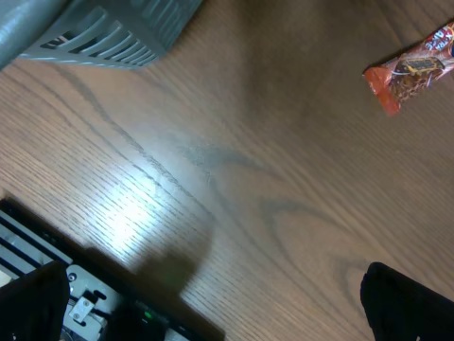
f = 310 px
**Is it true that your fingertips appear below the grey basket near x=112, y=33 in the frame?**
Yes.

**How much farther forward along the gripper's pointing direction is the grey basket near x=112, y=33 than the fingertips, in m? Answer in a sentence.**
The axial distance from the jaws to the grey basket near x=112, y=33 is 0.086 m.

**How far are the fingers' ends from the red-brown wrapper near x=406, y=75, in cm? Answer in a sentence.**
Right now, the red-brown wrapper near x=406, y=75 is 31.1 cm from the gripper tips.

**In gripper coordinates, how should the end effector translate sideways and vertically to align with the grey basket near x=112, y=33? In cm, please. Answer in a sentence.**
The sideways and vertical offset from the gripper's axis to the grey basket near x=112, y=33 is 4.7 cm to the left and 6.7 cm up.

